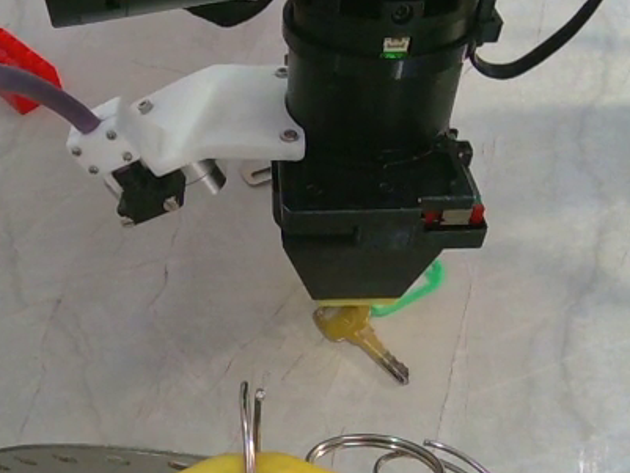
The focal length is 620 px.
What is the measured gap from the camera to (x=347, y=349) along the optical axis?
28.3 cm

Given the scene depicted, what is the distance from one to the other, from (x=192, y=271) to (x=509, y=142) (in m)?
0.20

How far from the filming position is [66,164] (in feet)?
1.14

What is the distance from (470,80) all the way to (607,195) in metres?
0.11

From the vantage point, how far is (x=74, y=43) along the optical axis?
0.42 metres

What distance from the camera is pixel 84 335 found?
0.917 ft

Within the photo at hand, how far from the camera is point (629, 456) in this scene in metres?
0.26

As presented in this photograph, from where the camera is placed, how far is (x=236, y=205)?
33.4cm

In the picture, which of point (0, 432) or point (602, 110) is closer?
point (0, 432)

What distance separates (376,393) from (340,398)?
0.052 feet

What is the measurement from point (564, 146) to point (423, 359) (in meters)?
0.17

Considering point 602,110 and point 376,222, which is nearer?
point 376,222

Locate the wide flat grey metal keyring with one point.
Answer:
(52,472)

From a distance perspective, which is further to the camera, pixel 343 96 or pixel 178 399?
pixel 178 399

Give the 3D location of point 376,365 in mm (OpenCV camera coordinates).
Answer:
(27, 58, 279)

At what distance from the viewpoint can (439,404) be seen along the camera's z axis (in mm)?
269

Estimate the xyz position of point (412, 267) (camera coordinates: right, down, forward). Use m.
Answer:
(0.035, 0.012, 0.233)

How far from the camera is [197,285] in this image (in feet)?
0.99
